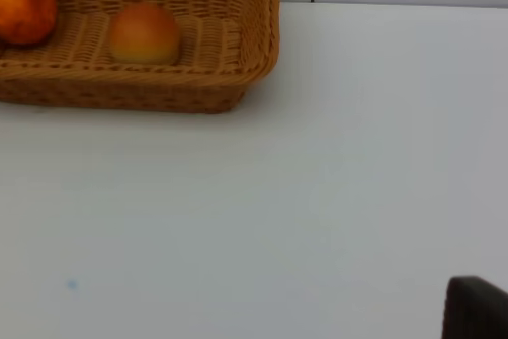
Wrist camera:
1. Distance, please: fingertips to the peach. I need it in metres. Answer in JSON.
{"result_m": 0.449}
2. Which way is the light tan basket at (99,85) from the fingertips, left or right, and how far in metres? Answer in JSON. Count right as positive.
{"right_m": -0.076}
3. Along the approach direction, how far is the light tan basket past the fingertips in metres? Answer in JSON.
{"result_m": 0.393}
